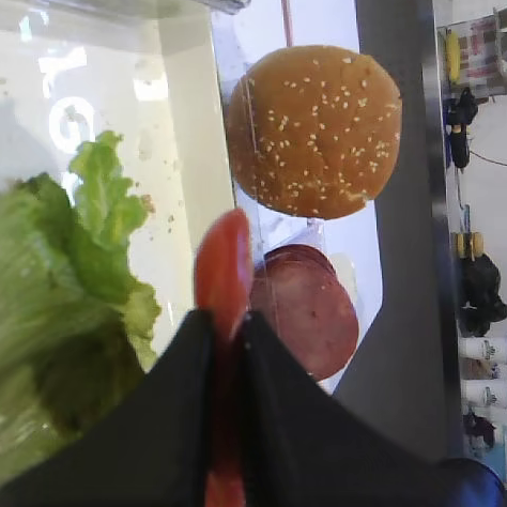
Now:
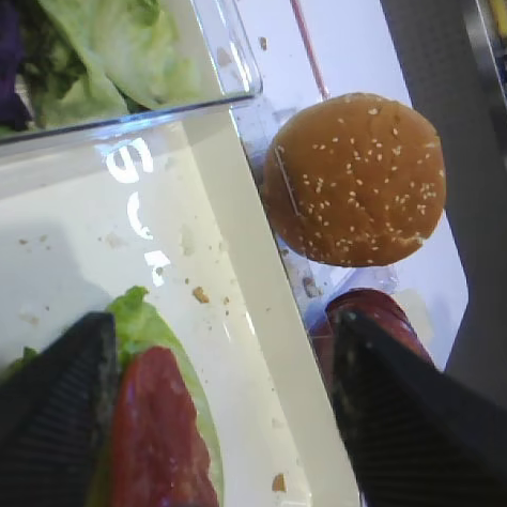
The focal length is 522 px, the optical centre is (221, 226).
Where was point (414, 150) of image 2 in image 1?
[377, 106]
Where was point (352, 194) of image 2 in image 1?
[313, 137]
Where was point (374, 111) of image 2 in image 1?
[348, 60]
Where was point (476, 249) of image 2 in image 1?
[392, 274]
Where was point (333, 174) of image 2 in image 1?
[298, 114]
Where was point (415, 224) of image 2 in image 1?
[364, 180]
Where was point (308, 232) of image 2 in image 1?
[262, 171]
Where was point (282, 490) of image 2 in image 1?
hidden
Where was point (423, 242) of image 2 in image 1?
[367, 202]
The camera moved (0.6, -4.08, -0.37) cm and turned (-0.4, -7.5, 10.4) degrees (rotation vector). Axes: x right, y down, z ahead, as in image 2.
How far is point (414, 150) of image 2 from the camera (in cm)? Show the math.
In image 1: (377, 106)
Lens distortion: small
Corrected for the turn = (377, 106) rotated by (0.4, 7.5, -10.4) degrees = (429, 63)
Shift in y = 63 - 150 = -87 px
Pixels from centre = 63 - 226 = -163 px
Depth = (focal length × move down - pixels from centre × move ahead) / shift = (522 × (-4.08) - (-163) × (-0.37)) / (-87) = (-2129.76 - 60.31) / (-87) = -2190.07 / (-87) = 25.2 cm
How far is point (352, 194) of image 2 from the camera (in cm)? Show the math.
In image 1: (313, 137)
Lens distortion: small
Corrected for the turn = (313, 137) rotated by (0.4, 7.5, -10.4) degrees = (367, 109)
Shift in y = 109 - 194 = -85 px
Pixels from centre = 109 - 226 = -117 px
Depth = (focal length × move down - pixels from centre × move ahead) / shift = (522 × (-4.08) - (-117) × (-0.37)) / (-85) = (-2129.76 - 43.29) / (-85) = -2173.05 / (-85) = 25.6 cm
